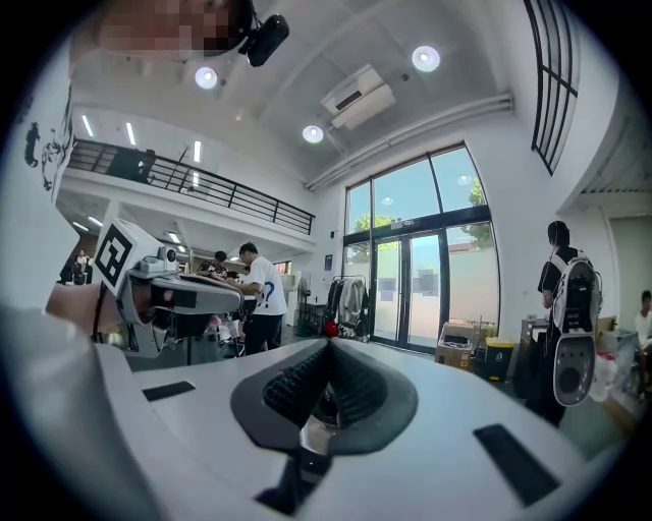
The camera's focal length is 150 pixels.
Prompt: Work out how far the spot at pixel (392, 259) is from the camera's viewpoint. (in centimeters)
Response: Roughly 400.1 cm.

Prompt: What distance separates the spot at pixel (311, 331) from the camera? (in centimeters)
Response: Roughly 471.9 cm.

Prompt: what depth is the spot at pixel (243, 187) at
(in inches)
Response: Roughly 172.4 in.

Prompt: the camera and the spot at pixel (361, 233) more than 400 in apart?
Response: No.

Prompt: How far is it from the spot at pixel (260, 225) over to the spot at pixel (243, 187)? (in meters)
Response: Roughly 1.393 m.

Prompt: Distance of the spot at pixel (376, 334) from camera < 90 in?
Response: No.

